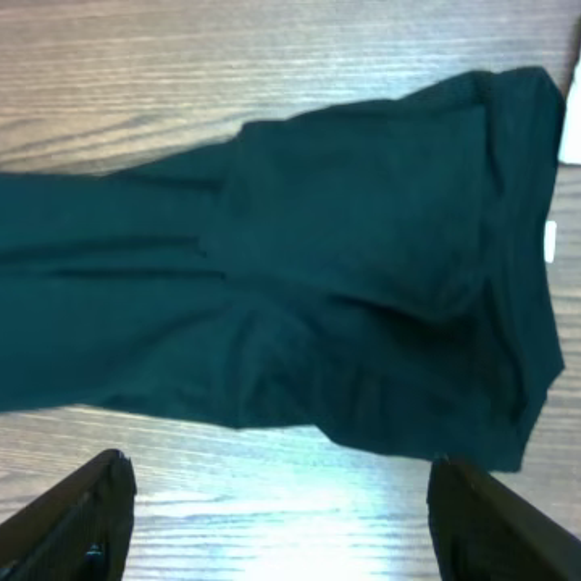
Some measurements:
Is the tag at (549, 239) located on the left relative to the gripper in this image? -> No.
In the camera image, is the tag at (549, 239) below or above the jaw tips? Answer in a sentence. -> In the camera image, the tag at (549, 239) is above the jaw tips.
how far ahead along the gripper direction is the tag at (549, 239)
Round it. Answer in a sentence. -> The tag at (549, 239) lies ahead of the gripper tips, along the gripper axis, by 25 cm.
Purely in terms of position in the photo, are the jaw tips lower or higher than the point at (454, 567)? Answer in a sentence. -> The jaw tips are higher in the photo.
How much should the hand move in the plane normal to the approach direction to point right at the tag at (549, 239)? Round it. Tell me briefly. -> You'd move 17 cm right and 4 cm down.
